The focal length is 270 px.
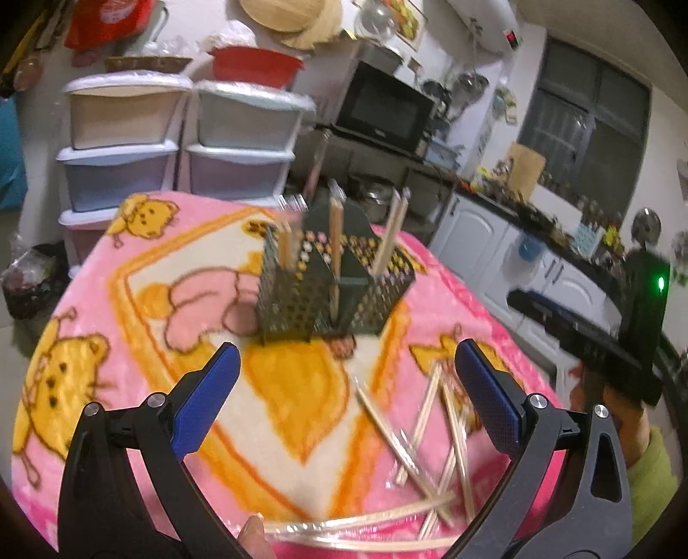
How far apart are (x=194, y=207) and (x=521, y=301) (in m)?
0.61

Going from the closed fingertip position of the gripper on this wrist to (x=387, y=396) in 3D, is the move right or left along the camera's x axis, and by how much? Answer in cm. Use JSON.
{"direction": "right", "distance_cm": 5.2}

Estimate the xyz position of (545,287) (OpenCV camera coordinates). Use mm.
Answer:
(1248, 83, 1292)

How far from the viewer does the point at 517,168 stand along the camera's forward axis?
5.390ft

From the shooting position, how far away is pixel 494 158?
1.81 meters

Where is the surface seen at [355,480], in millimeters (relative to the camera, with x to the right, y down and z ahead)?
(11, 189, 188)

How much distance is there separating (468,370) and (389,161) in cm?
172.0

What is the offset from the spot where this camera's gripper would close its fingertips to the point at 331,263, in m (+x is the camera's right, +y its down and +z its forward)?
(-0.012, -0.046, 0.139)

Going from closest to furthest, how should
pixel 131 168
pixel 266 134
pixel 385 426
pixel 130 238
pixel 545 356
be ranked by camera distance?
pixel 385 426, pixel 130 238, pixel 131 168, pixel 266 134, pixel 545 356

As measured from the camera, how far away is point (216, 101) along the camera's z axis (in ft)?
1.62

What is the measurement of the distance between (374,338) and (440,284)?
29.8cm

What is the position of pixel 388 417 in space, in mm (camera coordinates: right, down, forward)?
(50, 159, 262)

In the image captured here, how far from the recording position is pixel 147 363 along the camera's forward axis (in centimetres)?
21.0

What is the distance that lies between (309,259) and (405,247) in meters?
0.46

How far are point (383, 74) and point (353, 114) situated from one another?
0.615 ft

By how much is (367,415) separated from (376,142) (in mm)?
872

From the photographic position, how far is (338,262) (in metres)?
0.27

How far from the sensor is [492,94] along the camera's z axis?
1.44 m

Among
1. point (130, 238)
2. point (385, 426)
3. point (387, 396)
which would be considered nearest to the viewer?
point (385, 426)

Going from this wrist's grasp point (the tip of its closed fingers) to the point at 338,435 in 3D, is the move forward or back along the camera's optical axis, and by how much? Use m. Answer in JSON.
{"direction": "forward", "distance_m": 0.097}

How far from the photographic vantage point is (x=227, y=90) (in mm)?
474

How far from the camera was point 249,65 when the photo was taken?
20.09 inches

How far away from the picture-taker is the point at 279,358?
28.7 cm

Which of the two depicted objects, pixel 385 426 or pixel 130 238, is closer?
pixel 385 426

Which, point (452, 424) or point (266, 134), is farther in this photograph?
point (266, 134)

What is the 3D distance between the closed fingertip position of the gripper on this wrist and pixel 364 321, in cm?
22.3

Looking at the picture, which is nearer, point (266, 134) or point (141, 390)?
point (141, 390)
